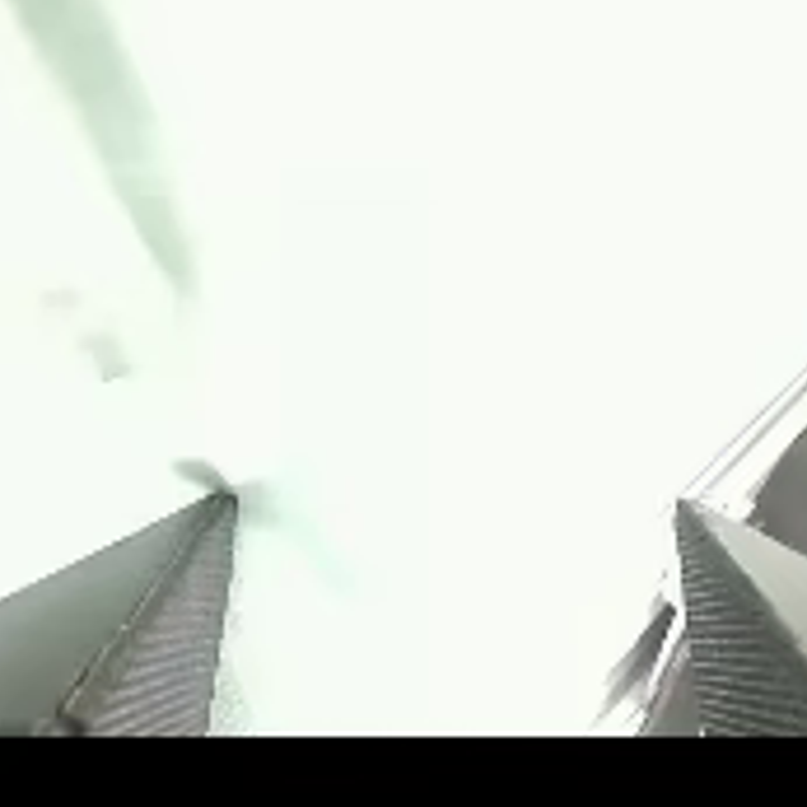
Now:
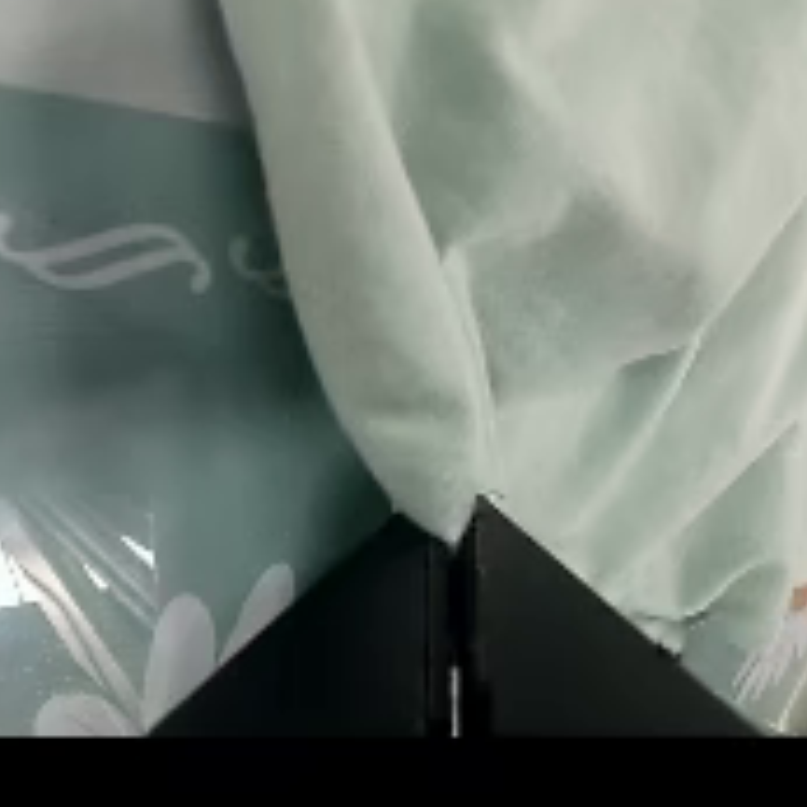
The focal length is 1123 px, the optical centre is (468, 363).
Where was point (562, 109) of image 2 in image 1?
out of view
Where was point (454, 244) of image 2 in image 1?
out of view
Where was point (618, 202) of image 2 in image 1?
out of view
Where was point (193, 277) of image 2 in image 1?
out of view
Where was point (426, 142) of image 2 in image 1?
out of view
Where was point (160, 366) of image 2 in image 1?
out of view
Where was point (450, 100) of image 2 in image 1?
out of view
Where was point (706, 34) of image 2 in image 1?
out of view
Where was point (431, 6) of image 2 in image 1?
out of view
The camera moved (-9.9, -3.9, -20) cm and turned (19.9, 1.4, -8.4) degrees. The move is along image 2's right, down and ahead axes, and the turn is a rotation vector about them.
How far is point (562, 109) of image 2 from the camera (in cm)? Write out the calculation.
Same point in image 1: out of view, so can't triangulate
Estimated depth ≈ 18.9 cm
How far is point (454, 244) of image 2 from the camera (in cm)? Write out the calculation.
Same point in image 1: out of view, so can't triangulate
Estimated depth ≈ 18.5 cm
